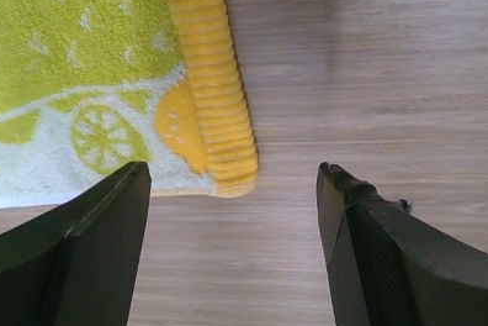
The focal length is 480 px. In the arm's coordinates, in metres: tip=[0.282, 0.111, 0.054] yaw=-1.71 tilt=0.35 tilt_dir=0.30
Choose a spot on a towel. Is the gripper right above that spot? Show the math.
Towel: pixel (38, 42)
Where the gripper would land: (247, 109)
Offset right in the image ≈ -0.079 m
Offset up in the image ≈ 0.021 m
Image right, in the arm's axes = (cos(yaw), sin(yaw)) = (cos(-1.71), sin(-1.71)) = (-0.139, -0.990)
Image up, in the arm's axes = (-sin(yaw), cos(yaw)) = (0.990, -0.139)
Move = offset right * image right + offset up * image up = -0.079 * (-0.139, -0.990) + 0.021 * (0.990, -0.139) = (0.032, 0.075) m
New position = tip + move = (0.282, 0.111) + (0.032, 0.075) = (0.314, 0.186) m
Length of the move = sqrt(0.032^2 + 0.075^2) = 0.082 m
Lined up (within 0.02 m)? 0.082 >= 0.02, so no
